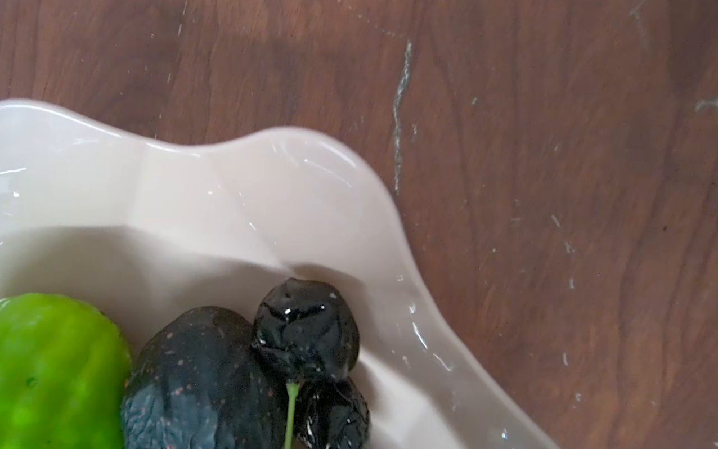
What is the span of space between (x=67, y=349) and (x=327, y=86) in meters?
0.13

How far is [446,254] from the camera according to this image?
6.19 inches

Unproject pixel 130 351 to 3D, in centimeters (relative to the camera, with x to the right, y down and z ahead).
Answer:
(-8.9, 4.6, 12.9)

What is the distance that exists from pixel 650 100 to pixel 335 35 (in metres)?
0.11

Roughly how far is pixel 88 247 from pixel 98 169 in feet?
0.12

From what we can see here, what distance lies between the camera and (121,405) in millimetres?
108

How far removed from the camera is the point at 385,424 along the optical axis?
14.6cm

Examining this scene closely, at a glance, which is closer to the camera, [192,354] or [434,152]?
[192,354]

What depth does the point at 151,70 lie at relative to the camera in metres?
0.16

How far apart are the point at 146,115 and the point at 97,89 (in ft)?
0.09

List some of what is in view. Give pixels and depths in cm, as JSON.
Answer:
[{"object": "small wrinkled black berries", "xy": [304, 333], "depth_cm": 11.1}, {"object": "bumpy bright-green round fruit", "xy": [4, 416], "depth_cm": 8.2}, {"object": "dark rough-skinned avocado", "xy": [196, 398], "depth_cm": 9.9}]

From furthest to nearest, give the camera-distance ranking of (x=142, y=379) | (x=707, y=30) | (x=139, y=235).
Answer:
1. (x=707, y=30)
2. (x=139, y=235)
3. (x=142, y=379)

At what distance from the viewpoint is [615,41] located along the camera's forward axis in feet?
0.52

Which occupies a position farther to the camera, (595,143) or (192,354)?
(595,143)

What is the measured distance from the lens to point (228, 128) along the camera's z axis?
159 millimetres

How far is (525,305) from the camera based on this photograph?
15.7 cm

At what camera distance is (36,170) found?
9.7 centimetres

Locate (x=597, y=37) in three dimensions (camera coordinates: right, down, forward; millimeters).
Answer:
(77, -58, 157)
